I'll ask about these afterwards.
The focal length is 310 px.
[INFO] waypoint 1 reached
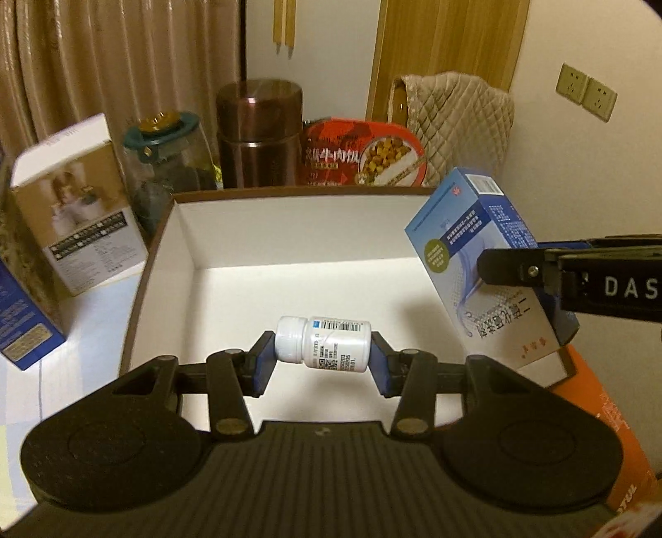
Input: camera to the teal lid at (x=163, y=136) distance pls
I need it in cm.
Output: 30.0 cm
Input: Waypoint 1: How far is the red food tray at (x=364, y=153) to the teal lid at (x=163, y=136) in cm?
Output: 28.5 cm
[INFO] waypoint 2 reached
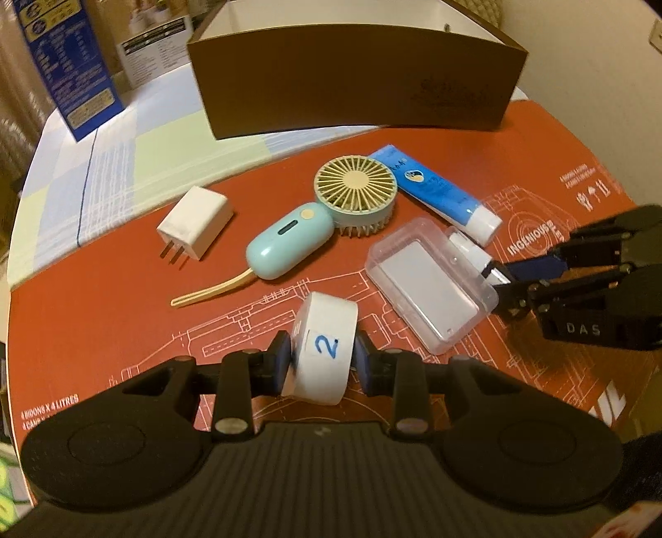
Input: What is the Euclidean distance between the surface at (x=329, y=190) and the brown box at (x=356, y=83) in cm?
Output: 12.7 cm
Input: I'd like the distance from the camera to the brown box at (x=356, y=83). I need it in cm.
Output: 25.9 cm
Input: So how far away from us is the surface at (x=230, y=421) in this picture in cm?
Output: 6.3 cm
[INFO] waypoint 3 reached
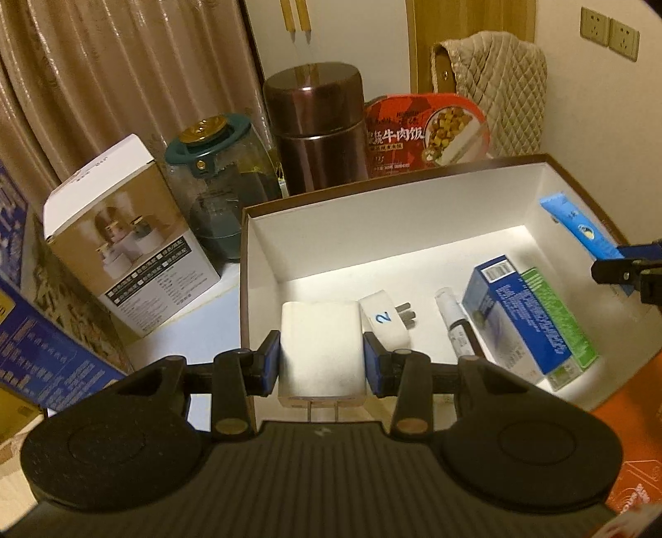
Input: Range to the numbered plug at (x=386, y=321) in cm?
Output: 25.4 cm
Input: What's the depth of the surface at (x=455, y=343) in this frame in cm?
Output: 26.5 cm
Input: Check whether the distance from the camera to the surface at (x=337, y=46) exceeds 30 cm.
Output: yes
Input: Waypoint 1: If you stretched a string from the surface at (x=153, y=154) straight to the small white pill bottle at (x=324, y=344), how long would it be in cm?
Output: 29.4 cm
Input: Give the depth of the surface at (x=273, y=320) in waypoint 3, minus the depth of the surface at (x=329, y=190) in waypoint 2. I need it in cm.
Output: 6.4 cm
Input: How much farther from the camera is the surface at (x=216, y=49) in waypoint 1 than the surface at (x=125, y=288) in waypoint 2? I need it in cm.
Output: 74.8 cm
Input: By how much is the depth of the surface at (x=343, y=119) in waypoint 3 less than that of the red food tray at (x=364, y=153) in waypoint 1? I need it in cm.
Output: 14.7 cm
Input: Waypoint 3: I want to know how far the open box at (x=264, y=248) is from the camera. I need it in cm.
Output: 30.9 cm
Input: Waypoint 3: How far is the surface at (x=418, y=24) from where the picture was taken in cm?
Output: 37.5 cm
